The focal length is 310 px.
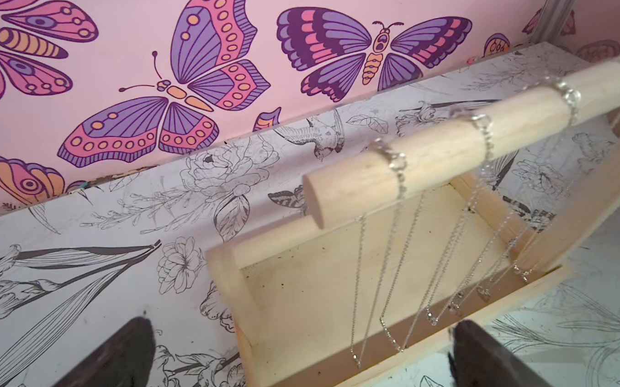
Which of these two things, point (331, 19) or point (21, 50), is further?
point (331, 19)

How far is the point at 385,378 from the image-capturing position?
0.280 metres

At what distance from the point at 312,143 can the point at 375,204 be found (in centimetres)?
37.1

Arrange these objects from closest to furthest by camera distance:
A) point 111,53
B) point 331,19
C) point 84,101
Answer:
point 111,53, point 84,101, point 331,19

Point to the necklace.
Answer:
(401, 192)

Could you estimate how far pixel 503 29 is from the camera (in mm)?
588

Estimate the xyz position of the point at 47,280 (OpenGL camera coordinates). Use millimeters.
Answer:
(-293, -90, -347)

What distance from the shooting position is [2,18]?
301 mm

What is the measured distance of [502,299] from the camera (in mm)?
285

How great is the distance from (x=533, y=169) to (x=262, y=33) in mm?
405

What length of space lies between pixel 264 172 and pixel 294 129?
0.095 m

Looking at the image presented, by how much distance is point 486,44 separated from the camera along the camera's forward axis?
598mm

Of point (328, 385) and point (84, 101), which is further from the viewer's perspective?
point (84, 101)

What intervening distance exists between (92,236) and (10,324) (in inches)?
4.10

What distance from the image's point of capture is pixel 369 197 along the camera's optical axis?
96 mm

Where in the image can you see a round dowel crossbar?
(438,145)

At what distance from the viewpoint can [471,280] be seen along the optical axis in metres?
0.323

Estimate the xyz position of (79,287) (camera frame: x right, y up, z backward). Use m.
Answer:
(-0.251, -0.095, -0.340)

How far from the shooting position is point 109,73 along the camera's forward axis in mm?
374
